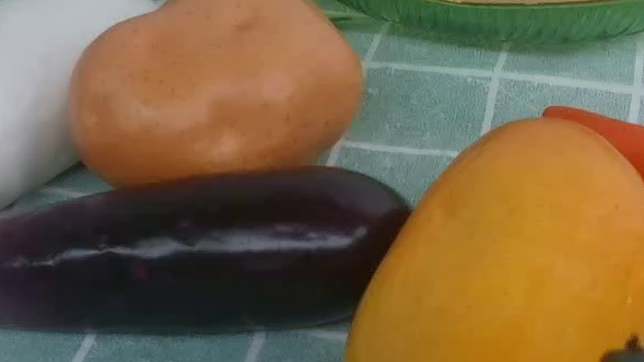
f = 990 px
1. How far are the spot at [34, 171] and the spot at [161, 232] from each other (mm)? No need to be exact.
75 millimetres
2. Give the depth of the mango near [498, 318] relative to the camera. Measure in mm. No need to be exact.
206 millimetres
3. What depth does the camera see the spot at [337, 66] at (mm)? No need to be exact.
298 millimetres
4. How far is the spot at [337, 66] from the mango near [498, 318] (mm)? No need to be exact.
116 millimetres
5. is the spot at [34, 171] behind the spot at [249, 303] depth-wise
yes
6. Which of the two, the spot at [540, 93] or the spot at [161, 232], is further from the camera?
the spot at [540, 93]
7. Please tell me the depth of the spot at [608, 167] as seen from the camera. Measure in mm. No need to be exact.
243 millimetres
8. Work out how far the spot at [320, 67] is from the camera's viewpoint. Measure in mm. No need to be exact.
293 millimetres
